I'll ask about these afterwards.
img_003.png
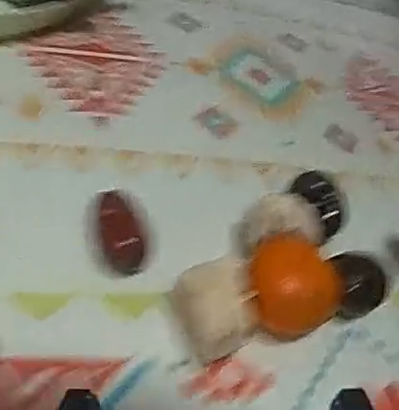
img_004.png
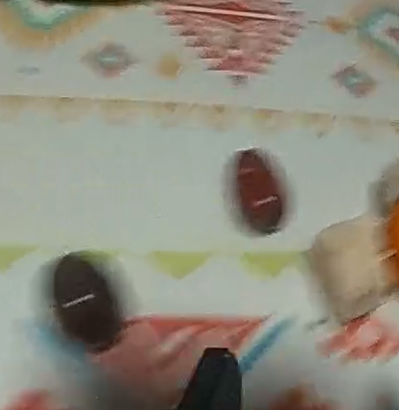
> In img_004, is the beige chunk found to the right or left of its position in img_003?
Right
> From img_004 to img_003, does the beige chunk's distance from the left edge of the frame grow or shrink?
Shrink
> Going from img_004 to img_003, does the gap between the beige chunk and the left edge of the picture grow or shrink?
Shrink
